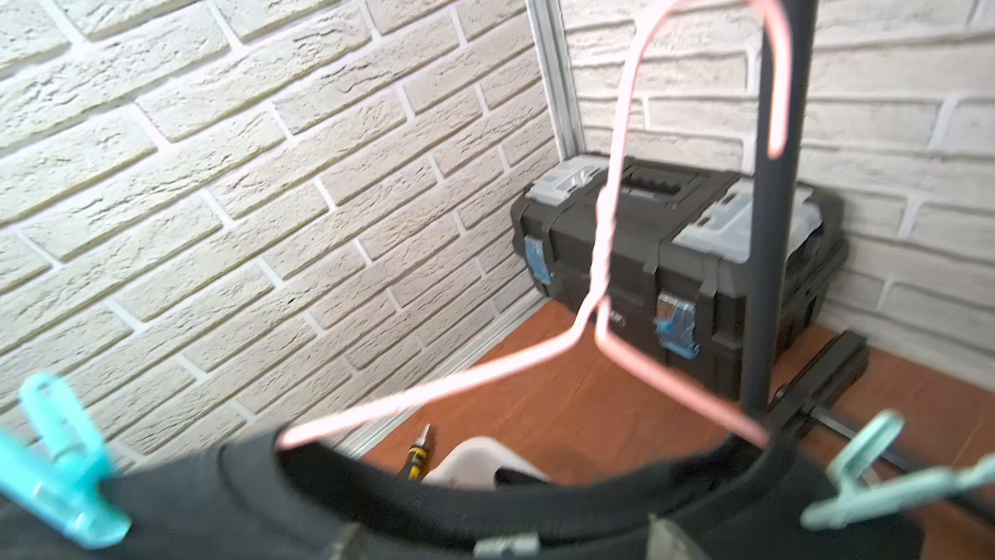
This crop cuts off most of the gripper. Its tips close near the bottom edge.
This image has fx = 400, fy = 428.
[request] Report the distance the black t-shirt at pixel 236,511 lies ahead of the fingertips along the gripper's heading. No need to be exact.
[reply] ~4 cm
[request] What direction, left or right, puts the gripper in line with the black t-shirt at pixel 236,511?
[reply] left
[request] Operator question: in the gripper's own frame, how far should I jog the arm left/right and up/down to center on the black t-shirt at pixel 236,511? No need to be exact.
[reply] left by 10 cm, then down by 3 cm
